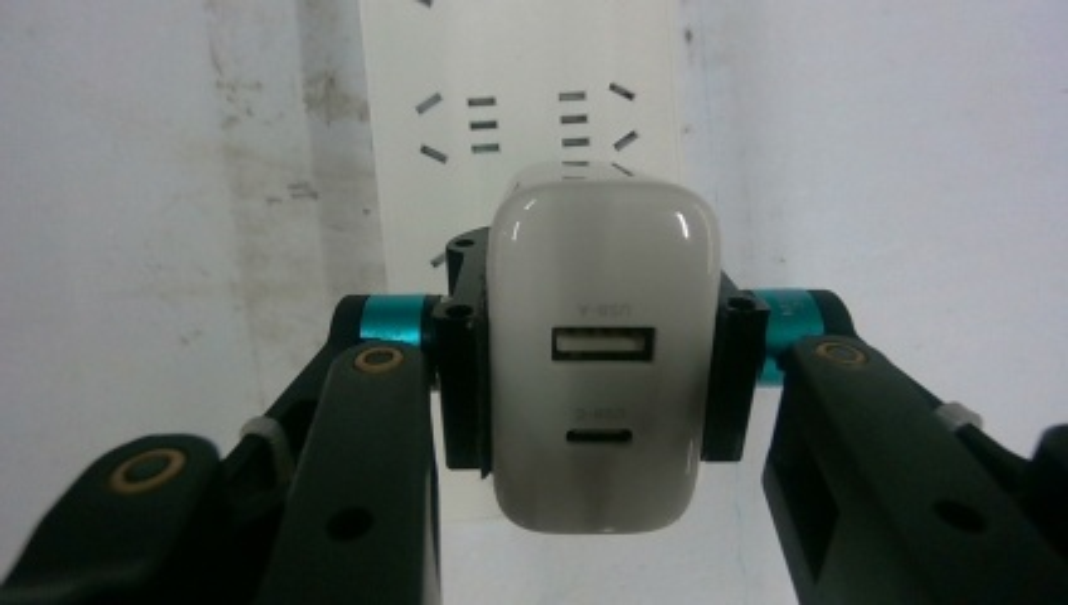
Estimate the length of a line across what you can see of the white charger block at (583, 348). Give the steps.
Actual span ≈ 3.3 cm
Edges: (491, 344), (707, 355)
Apparent span = √((707 − 491)² + (355 − 344)²) = 216 px
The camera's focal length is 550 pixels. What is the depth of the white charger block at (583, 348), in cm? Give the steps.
Depth = focal length × actual span / apparent span = 550 × 3.3 / 216 = 8.4 cm
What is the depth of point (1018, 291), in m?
0.200
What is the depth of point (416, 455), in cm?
5.9
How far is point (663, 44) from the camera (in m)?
0.154
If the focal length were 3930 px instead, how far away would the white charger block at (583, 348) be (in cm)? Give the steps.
Depth = focal length × actual span / apparent span = 3930 × 3.3 / 216 = 60.0 cm
